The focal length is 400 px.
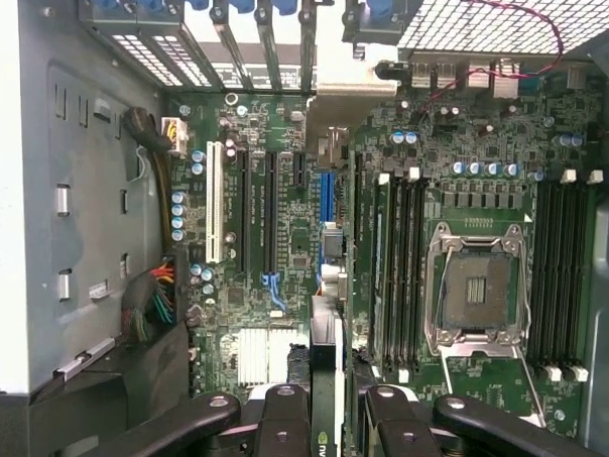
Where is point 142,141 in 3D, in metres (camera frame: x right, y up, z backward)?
(-0.095, 0.051, -0.234)

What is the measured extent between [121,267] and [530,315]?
291mm

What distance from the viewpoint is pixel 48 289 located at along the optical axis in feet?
0.549

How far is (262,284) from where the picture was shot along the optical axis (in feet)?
0.981

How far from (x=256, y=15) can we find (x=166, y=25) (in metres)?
0.042

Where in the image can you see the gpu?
(328, 450)

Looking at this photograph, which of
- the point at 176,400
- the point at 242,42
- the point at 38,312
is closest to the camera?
the point at 38,312

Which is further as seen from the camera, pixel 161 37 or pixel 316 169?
pixel 316 169

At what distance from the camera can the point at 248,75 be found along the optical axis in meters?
0.258

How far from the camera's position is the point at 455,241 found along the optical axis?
0.973ft

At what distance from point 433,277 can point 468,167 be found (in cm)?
8.6

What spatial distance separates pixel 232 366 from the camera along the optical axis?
301mm

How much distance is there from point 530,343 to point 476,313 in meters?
0.048

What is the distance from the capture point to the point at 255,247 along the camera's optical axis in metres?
0.297

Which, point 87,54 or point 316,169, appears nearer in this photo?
point 87,54

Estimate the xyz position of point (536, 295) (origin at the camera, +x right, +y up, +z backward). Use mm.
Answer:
(178, -51, -298)

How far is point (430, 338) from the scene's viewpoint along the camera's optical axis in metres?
0.299

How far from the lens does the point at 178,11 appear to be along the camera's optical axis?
0.183m

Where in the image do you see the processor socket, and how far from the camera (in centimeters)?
(477, 288), 29.9 centimeters
